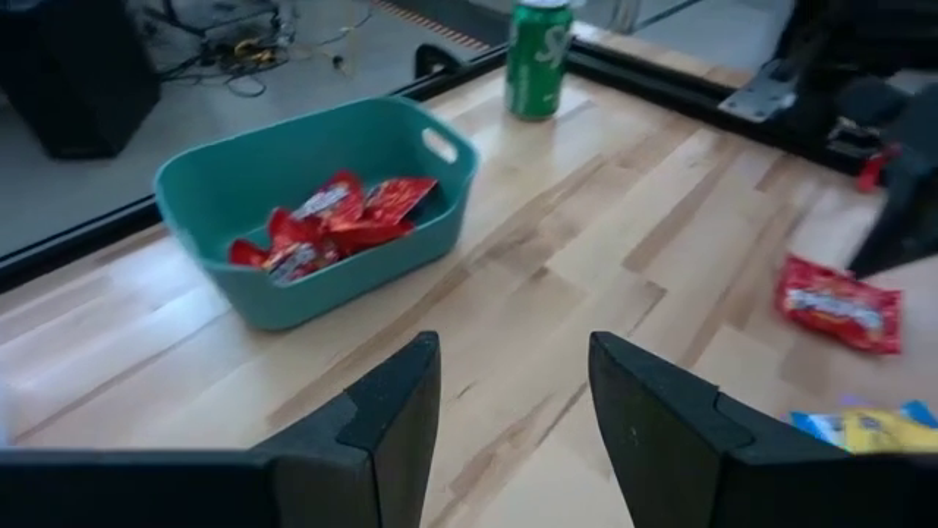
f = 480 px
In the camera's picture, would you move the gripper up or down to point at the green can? up
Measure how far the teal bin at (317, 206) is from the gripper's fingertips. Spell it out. thirty-one centimetres
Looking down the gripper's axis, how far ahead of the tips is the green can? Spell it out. forty-four centimetres
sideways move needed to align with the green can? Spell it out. right: six centimetres
